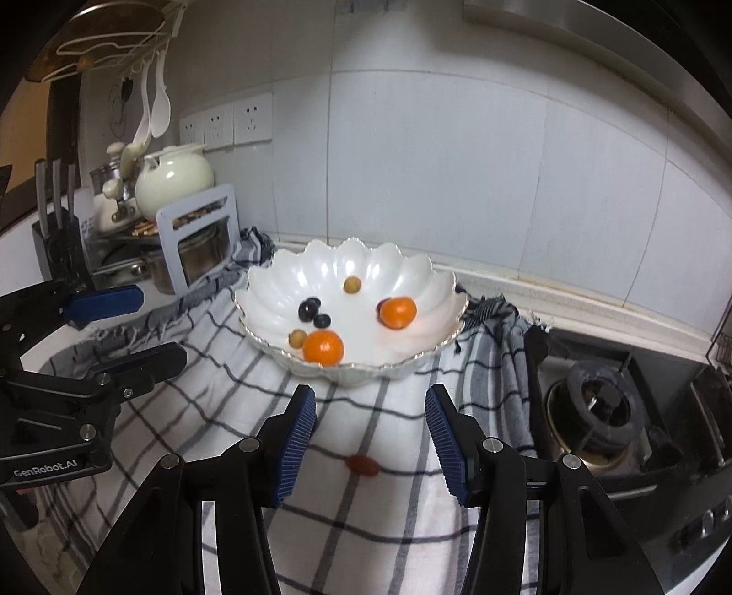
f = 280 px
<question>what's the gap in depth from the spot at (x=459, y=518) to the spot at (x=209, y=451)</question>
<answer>0.039 m</answer>
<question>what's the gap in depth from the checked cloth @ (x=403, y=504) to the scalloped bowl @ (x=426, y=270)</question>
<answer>0.224 m</answer>
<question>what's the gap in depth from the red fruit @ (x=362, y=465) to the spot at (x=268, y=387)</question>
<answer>0.067 m</answer>
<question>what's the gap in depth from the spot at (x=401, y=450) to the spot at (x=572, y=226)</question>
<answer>0.121 m</answer>
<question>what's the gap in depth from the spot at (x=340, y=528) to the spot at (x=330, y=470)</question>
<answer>0.043 m</answer>
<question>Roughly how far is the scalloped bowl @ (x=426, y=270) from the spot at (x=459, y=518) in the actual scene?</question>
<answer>0.333 m</answer>
